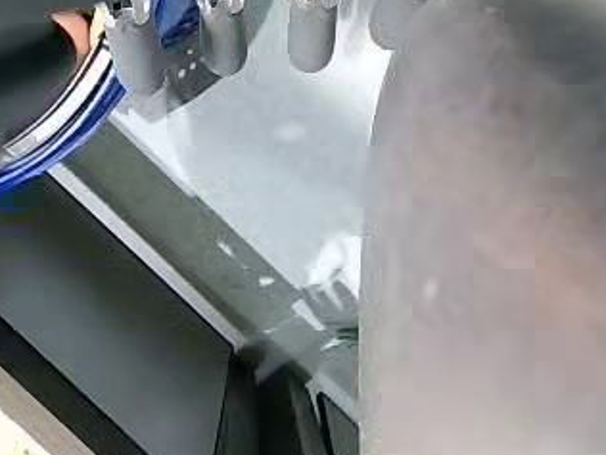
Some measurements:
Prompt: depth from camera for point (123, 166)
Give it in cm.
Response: Somewhere near 75.8 centimetres.

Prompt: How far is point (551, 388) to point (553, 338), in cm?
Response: It comes to 0.6 centimetres.

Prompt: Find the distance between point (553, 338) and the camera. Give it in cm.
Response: Approximately 8.1 centimetres.

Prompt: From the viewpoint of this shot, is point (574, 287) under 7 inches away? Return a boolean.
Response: true

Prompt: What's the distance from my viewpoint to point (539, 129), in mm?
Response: Maybe 98 millimetres.

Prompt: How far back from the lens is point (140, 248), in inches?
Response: 31.3 inches.

